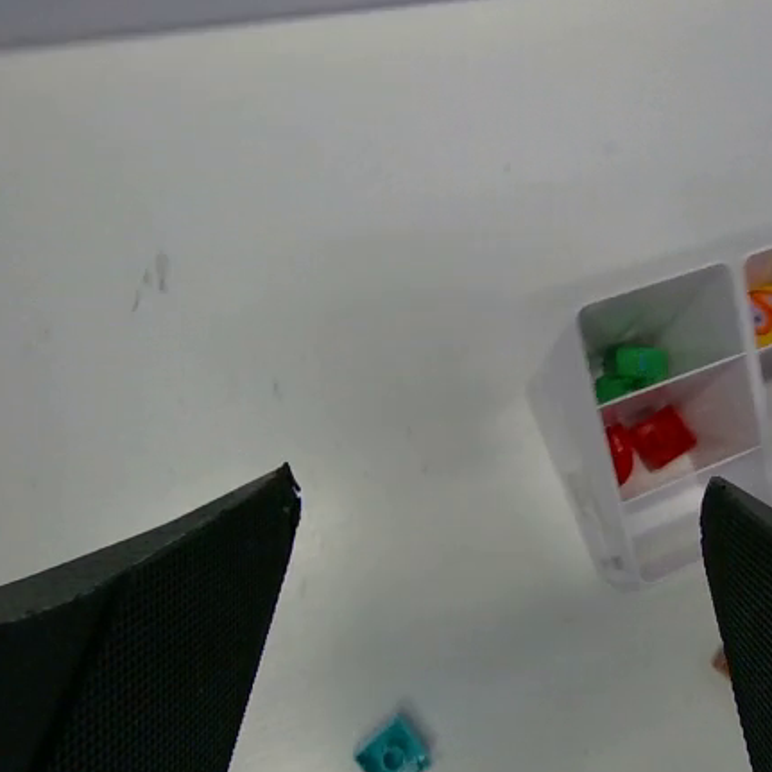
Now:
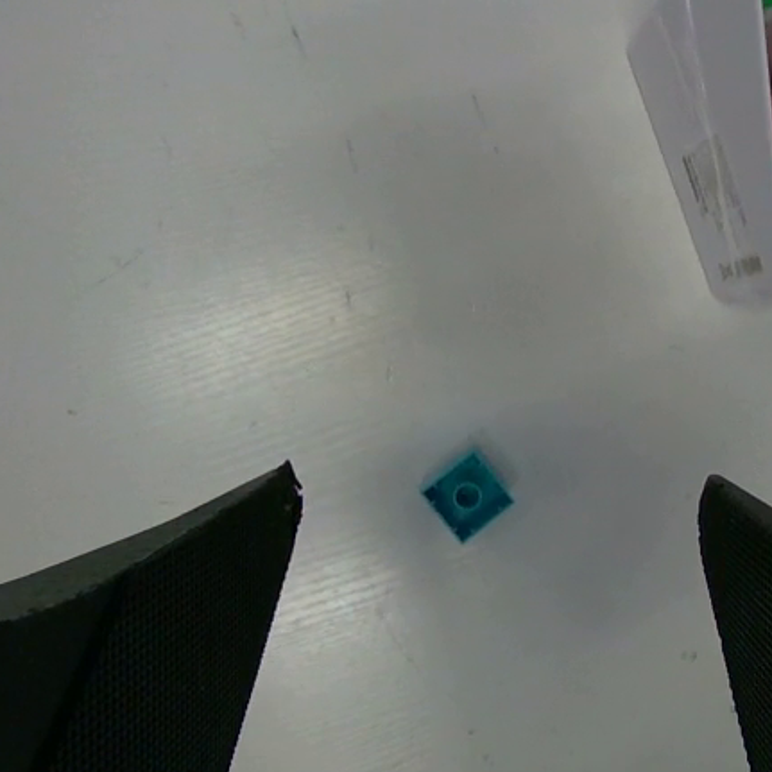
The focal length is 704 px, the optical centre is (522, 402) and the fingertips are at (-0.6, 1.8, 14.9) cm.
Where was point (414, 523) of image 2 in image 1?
out of view
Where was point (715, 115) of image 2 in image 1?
[581, 455]
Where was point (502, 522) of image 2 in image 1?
out of view
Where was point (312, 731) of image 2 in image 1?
out of view
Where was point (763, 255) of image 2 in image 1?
[623, 557]
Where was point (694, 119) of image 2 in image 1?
[571, 449]
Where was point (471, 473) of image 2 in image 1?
[396, 738]
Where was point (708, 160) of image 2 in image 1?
[582, 481]
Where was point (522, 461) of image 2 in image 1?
[439, 723]
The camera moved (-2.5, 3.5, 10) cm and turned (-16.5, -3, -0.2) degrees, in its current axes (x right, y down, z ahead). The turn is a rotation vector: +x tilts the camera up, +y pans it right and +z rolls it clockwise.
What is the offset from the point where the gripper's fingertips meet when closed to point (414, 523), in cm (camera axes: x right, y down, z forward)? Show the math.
Match in image 1: out of view, so can't triangulate
Estimated depth: about 33.9 cm
Right of the camera = (x - centre x) * depth / focal length = (414 - 522) * 33.9 / 704 = -5.2 cm
Down from the camera = (y - centre y) * depth / focal length = (523 - 402) * 33.9 / 704 = 5.8 cm
From the fingertips = (right, down, depth) - fingertips = (-5.2, 5.8, 33.9) - (-0.6, 1.8, 14.9) = (-4.6, 4.0, 19.0) cm
Is that point where the fingertips would close? no
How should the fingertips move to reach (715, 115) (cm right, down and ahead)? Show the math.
Match in image 1: (581, 455)
Lens distortion: small
Without the rotation = (581, 455) rotated by (16.5, 3, 0.2) degrees = (620, 250)
Parallax in y = 250 - 115 = 135 px
Pixels from centre = 250 - 402 = -152 px
Depth = (focal length * move down - pixels from centre * move ahead) / parallax = (704 * 3.5 - (-152) * 10) / 135 = (2464 - (-1520)) / 135 = 3984 / 135 = 29.5 cm
Right of the camera = (x - centre x) * depth / focal length = (715 - 522) * 29.5 / 704 = 8.1 cm
Down from the camera = (y - centre y) * depth / focal length = (115 - 402) * 29.5 / 704 = -12.0 cm
From the fingertips = (right, down, depth) - fingertips = (8.1, -12.0, 29.5) - (-0.6, 1.8, 14.9) = (8.7, -13.8, 14.6) cm
Is that point where the fingertips would close? no
